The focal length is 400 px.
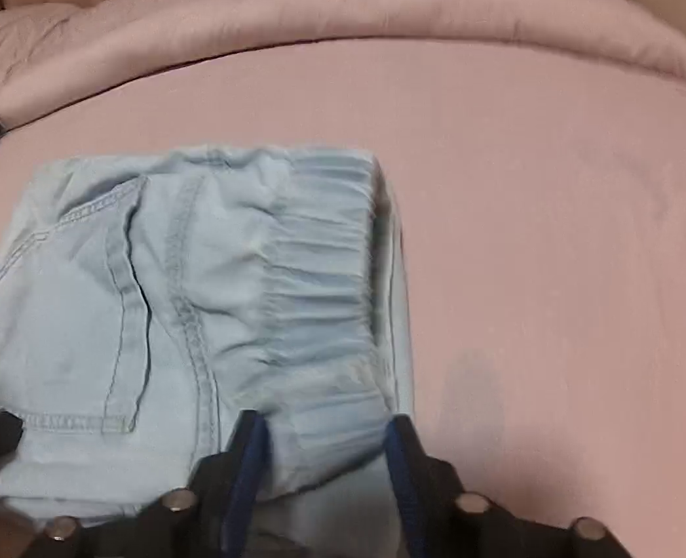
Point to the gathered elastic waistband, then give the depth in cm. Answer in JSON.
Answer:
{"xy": [320, 265], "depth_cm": 14.3}

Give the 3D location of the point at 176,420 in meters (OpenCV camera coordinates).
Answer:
(-0.059, 0.049, 0.130)

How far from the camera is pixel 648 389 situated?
0.116m

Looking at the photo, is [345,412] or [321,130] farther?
[321,130]

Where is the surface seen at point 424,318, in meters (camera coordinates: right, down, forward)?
(0.030, 0.014, 0.148)

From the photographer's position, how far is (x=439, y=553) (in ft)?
0.207

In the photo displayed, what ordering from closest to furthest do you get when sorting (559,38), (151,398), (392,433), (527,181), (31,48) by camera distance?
(392,433)
(151,398)
(527,181)
(559,38)
(31,48)

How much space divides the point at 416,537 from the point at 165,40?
53.4 centimetres

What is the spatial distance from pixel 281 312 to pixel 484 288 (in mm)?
78

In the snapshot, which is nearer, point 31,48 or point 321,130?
point 321,130

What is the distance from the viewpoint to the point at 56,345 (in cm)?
15.2

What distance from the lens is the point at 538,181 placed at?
7.83 inches

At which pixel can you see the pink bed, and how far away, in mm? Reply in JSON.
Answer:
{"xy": [587, 237], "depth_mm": 169}

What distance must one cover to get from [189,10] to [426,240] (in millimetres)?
450

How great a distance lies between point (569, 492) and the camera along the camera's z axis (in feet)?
0.325

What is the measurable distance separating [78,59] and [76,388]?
51.5 centimetres

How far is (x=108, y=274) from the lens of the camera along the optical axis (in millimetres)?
166

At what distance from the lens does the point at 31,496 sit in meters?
0.110

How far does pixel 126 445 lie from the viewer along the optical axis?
0.411 ft
